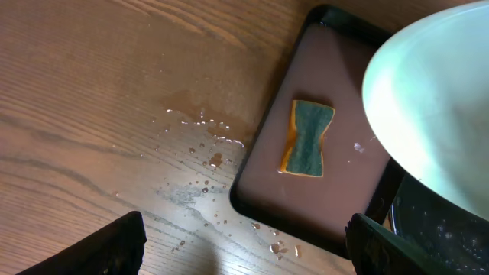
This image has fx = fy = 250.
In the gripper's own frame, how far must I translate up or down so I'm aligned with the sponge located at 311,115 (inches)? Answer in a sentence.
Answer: The gripper's vertical error to the sponge located at 311,115, expressed in its own frame, is 1.5 inches down.
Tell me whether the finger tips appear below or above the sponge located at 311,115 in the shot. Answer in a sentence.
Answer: The finger tips appear below the sponge located at 311,115 in the shot.
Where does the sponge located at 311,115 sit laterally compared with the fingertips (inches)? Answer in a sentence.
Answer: The off-center distance of the sponge located at 311,115 from the gripper centerline is 3.1 inches to the right.
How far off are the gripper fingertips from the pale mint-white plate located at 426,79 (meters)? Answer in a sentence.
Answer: The gap from the gripper tips to the pale mint-white plate located at 426,79 is around 0.171 meters.
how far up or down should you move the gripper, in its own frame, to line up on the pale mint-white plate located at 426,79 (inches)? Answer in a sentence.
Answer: The up/down offset of the pale mint-white plate located at 426,79 from the tool axis, in the gripper's frame, is 1.3 inches up.
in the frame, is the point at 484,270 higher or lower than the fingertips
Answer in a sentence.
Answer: The point at 484,270 is lower in the frame.
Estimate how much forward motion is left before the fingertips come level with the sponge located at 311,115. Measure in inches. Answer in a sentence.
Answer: The forward distance from the fingertips along the gripper's axis to the sponge located at 311,115 is 8.5 inches.
